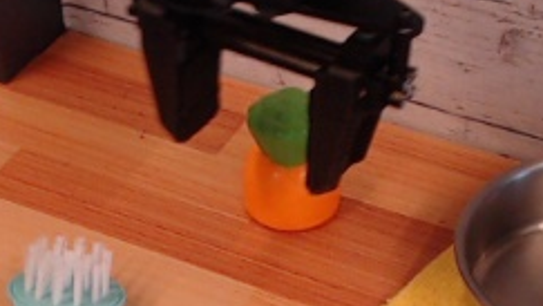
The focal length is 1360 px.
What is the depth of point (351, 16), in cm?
40.1
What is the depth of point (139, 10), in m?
0.43
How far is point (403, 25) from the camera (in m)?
0.40
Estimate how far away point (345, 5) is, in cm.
40.6
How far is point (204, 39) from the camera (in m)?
0.44
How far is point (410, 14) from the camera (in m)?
0.40
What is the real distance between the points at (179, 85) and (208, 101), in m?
0.03
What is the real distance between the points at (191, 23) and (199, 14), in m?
0.005
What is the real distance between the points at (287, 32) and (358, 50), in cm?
3.0
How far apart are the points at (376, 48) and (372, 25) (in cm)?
1.2
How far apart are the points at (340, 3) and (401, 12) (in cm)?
1.8
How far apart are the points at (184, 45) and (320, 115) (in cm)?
5.5
